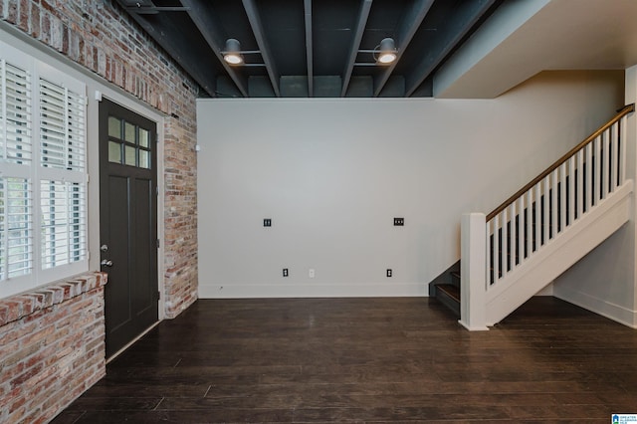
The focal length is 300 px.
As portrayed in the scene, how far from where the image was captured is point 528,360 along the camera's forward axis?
262 centimetres

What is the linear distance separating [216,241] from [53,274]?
2360 millimetres

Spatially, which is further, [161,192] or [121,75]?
[161,192]

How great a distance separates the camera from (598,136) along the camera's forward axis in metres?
3.40

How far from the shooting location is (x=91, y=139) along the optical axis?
241cm

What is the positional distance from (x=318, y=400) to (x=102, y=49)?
10.4ft

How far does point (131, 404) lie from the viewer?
2098mm

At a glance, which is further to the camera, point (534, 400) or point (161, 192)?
point (161, 192)

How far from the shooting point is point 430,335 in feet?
10.2

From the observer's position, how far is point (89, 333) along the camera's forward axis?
7.41ft

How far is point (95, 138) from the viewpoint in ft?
8.03

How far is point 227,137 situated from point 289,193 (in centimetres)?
120

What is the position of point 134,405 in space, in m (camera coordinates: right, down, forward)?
(-1.27, 1.34, 2.09)

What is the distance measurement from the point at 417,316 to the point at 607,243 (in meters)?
2.42

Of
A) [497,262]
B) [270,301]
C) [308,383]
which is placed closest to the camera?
[308,383]

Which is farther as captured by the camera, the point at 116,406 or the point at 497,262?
the point at 497,262

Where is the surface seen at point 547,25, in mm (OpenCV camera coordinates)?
(1863, -1516, 2453)

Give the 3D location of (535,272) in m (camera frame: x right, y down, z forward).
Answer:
(2.42, 0.67, 3.36)

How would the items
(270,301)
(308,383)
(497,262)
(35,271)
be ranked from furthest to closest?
(270,301) → (497,262) → (308,383) → (35,271)

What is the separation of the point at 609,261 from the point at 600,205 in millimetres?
768

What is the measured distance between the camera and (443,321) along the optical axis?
3.46 m

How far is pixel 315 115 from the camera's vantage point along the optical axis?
435cm

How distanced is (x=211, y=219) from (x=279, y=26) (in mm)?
2633
